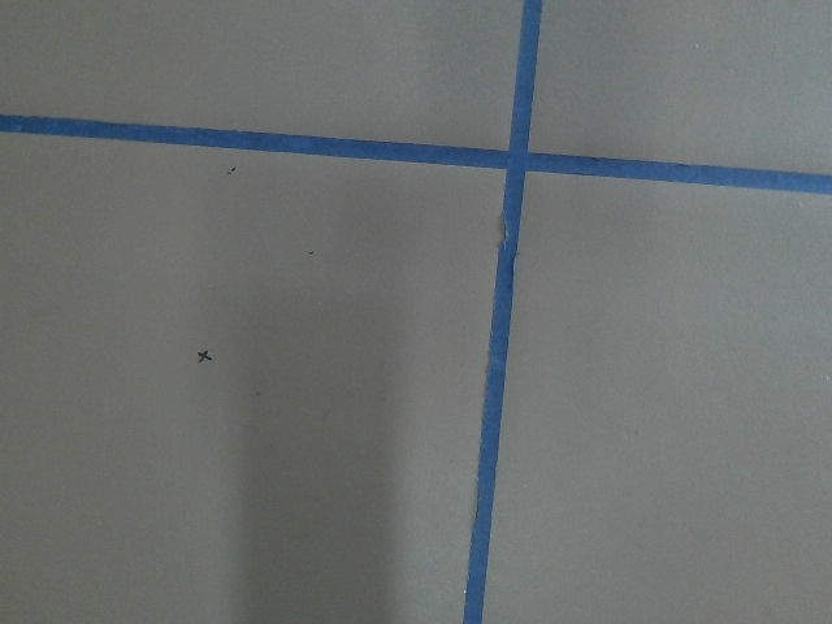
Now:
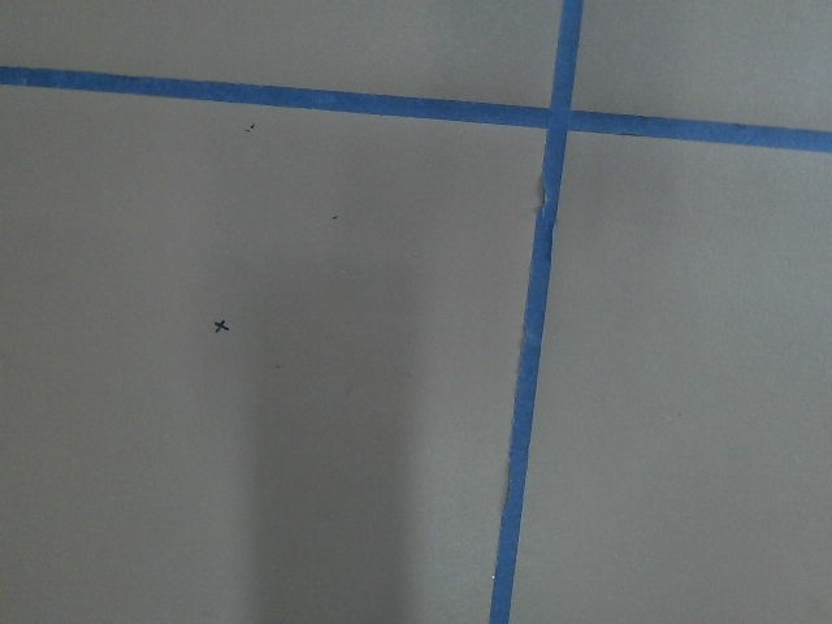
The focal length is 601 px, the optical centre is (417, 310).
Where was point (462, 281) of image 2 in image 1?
[430, 311]
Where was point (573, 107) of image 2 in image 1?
[530, 149]
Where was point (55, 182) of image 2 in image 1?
[46, 222]
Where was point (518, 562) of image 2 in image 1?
[488, 577]
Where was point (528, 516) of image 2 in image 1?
[497, 533]
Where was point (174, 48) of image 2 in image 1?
[160, 98]
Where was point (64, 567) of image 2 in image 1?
[51, 592]
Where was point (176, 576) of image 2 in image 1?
[160, 598]
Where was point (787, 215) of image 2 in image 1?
[728, 246]
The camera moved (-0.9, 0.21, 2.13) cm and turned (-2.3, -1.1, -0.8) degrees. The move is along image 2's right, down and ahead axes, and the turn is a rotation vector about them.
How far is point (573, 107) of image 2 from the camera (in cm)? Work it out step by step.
Same point in image 1: (530, 149)
Lens distortion: small
With the camera's turn undone = (530, 149) rotated by (2.3, 1.1, 0.8) degrees = (546, 124)
Disparity in x = 546 - 573 = -27 px
Pixels from centre = 546 - 417 = 129 px
Depth = (focal length * move right - pixels from centre * move ahead) / disparity = (601 * (-0.9) - 129 * 2.13) / (-27) = (-540.9 - 274.77) / (-27) = -815.67 / (-27) = 30.2 cm
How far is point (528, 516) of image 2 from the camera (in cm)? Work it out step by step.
Same point in image 1: (497, 533)
Lens distortion: small
With the camera's turn undone = (497, 533) rotated by (2.3, 1.1, 0.8) degrees = (505, 508)
Disparity in x = 505 - 528 = -23 px
Pixels from centre = 505 - 417 = 88 px
Depth = (focal length * move right - pixels from centre * move ahead) / disparity = (601 * (-0.9) - 88 * 2.13) / (-23) = (-540.9 - 187.44) / (-23) = -728.34 / (-23) = 31.7 cm
